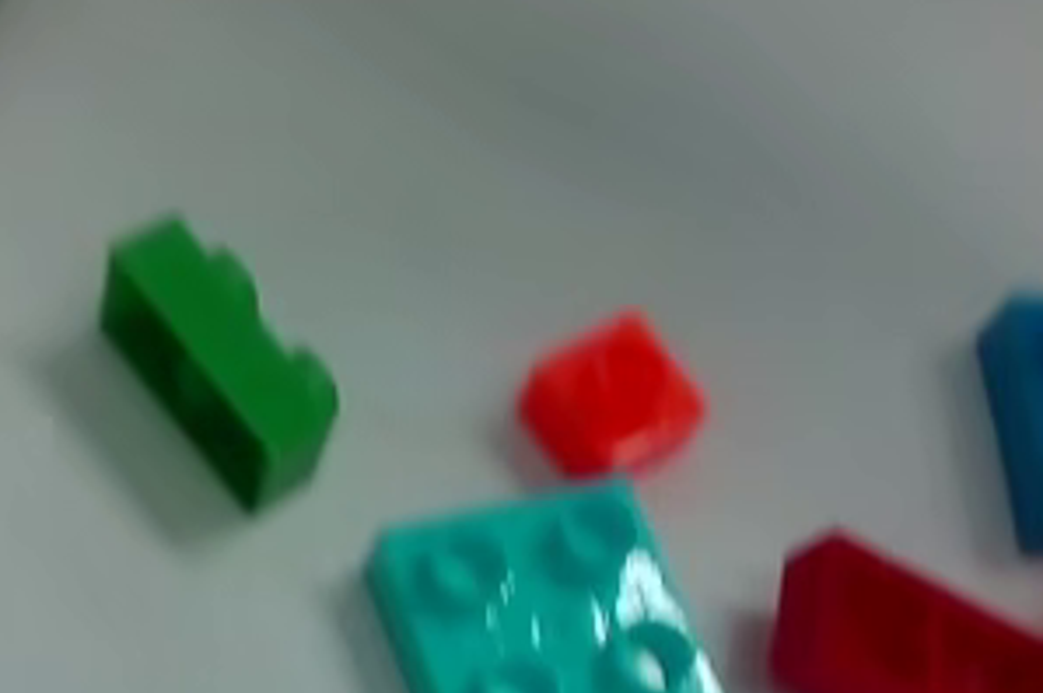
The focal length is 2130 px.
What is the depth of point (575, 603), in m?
0.238
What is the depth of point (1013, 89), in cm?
29.3
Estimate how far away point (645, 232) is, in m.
0.275
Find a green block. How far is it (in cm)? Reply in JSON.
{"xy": [250, 400], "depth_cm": 23.8}
